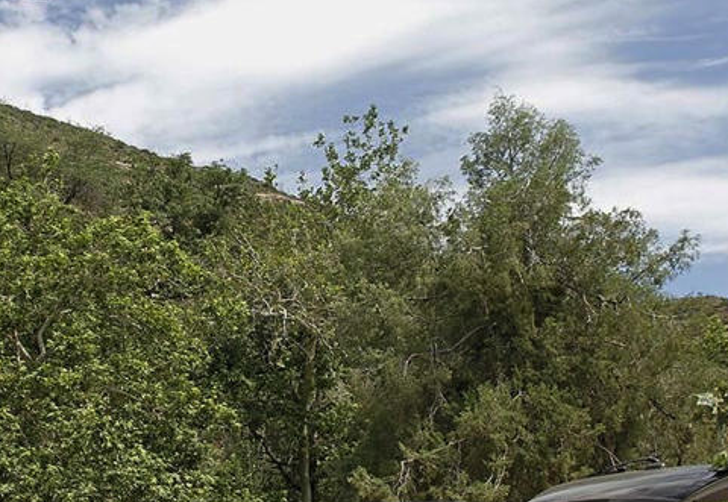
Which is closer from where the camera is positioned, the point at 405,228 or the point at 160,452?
the point at 160,452

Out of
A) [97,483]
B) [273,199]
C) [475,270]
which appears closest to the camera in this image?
[97,483]

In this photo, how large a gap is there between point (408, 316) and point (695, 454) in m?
7.01

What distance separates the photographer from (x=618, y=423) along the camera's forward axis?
2516 cm

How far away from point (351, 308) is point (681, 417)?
26.8ft

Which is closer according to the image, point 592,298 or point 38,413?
point 38,413

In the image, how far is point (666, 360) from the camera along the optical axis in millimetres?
25803

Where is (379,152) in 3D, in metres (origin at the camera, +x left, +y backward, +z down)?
(-0.68, -51.97, -4.29)

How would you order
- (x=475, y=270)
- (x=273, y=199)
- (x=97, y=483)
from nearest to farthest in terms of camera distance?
(x=97, y=483) → (x=475, y=270) → (x=273, y=199)

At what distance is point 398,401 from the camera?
27.0m

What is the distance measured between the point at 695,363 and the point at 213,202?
31.1 metres

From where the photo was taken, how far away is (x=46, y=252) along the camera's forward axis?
24882mm

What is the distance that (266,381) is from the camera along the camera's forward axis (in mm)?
30044

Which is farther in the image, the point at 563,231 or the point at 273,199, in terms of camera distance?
the point at 273,199

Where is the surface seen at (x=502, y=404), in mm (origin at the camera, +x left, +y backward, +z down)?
(-2985, -25394, 3307)

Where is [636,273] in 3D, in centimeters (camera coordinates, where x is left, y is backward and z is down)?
(-622, -2727, 54)

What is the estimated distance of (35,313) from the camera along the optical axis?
23718 mm

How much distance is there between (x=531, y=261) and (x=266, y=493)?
8882 mm

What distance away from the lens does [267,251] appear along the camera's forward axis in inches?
1218

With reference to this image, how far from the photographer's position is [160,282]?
93.8ft

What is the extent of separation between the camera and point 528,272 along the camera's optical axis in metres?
26.4

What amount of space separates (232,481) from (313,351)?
4.81 metres

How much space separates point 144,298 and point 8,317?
141 inches
